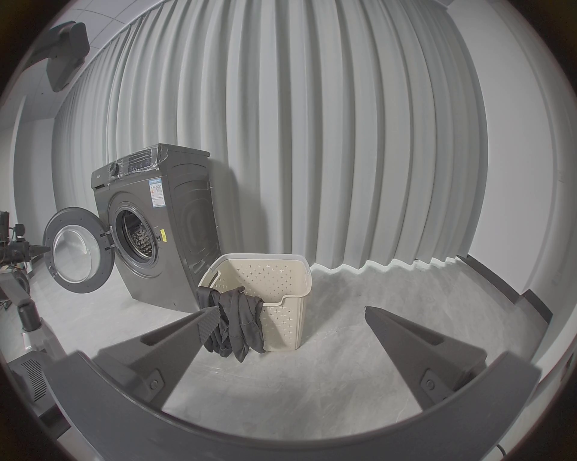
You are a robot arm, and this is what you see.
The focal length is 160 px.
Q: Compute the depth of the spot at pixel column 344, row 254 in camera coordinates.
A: about 1119 mm
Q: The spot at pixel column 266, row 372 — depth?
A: about 478 mm
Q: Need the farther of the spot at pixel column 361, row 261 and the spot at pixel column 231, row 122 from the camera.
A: the spot at pixel column 361, row 261
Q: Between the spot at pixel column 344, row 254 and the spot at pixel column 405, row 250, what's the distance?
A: about 512 mm
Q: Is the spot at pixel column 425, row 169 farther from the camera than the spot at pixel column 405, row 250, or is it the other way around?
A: the spot at pixel column 405, row 250
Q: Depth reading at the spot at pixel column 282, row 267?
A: about 685 mm
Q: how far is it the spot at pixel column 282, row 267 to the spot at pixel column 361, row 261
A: about 685 mm
